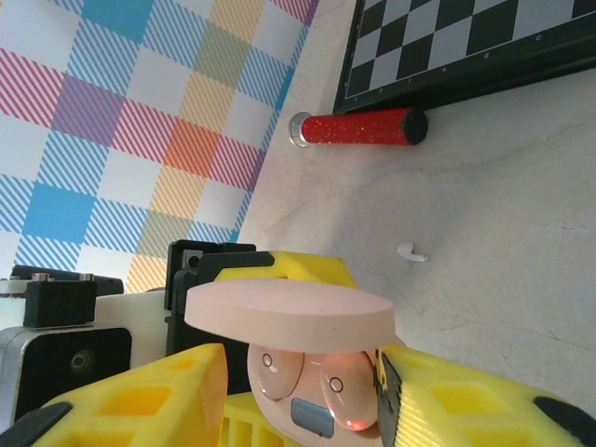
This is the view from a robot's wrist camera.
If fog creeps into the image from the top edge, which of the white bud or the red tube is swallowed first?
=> The red tube
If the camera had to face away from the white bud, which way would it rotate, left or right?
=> Left
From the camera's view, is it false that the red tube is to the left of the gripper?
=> Yes
